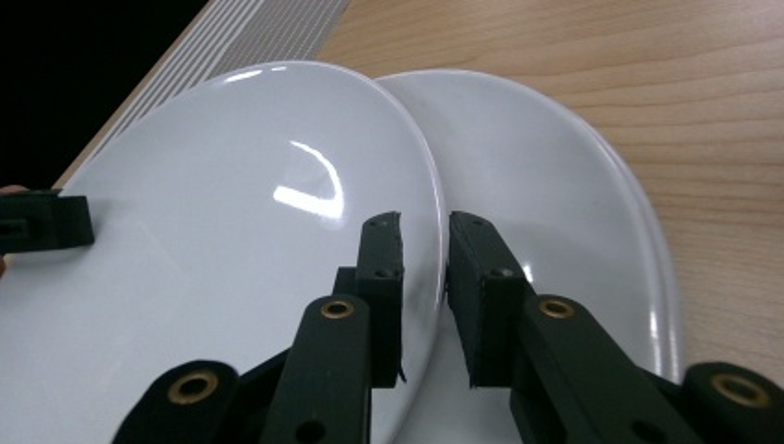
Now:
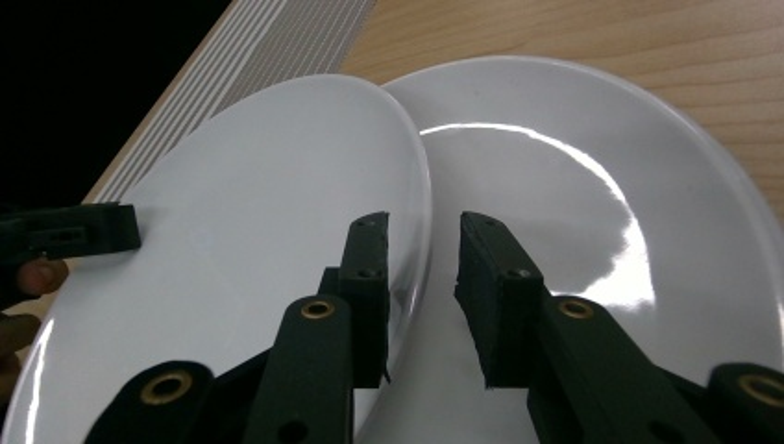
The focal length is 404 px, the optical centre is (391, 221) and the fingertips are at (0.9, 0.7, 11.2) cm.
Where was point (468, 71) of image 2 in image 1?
[416, 82]
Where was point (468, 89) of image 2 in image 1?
[416, 100]
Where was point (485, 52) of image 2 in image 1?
[440, 64]
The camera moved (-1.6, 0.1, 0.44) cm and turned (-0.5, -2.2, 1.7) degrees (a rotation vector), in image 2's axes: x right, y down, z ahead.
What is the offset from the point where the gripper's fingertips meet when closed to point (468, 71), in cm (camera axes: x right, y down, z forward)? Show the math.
Same point in image 1: (416, 82)
Lens distortion: small
Without the rotation = (416, 82) rotated by (0.5, 2.2, -1.7) degrees = (427, 77)
Disparity in x = 427 - 468 = -41 px
Pixels from centre = 427 - 391 = 36 px
Depth = (focal length * move right - pixels from centre * move ahead) / disparity = (404 * (-1.6) - 36 * 0.44) / (-41) = (-646.4 - 15.84) / (-41) = -662.24 / (-41) = 16.2 cm
Right of the camera = (x - centre x) * depth / focal length = (468 - 391) * 16.2 / 404 = 3.1 cm
Down from the camera = (y - centre y) * depth / focal length = (71 - 221) * 16.2 / 404 = -6.0 cm
From the fingertips = (right, down, depth) - fingertips = (3.1, -6.0, 16.2) - (0.9, 0.7, 11.2) = (2.2, -6.7, 5.0) cm
Between the fingers? no
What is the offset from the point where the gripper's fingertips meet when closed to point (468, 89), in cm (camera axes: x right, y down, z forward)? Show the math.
Same point in image 1: (416, 100)
Lens distortion: small
Without the rotation = (416, 100) rotated by (0.5, 2.2, -1.7) degrees = (428, 95)
Disparity in x = 428 - 468 = -40 px
Pixels from centre = 428 - 391 = 37 px
Depth = (focal length * move right - pixels from centre * move ahead) / disparity = (404 * (-1.6) - 37 * 0.44) / (-40) = (-646.4 - 16.28) / (-40) = -662.68 / (-40) = 16.6 cm
Right of the camera = (x - centre x) * depth / focal length = (468 - 391) * 16.6 / 404 = 3.2 cm
Down from the camera = (y - centre y) * depth / focal length = (89 - 221) * 16.6 / 404 = -5.4 cm
From the fingertips = (right, down, depth) - fingertips = (3.2, -5.4, 16.6) - (0.9, 0.7, 11.2) = (2.3, -6.1, 5.4) cm
Between the fingers? no
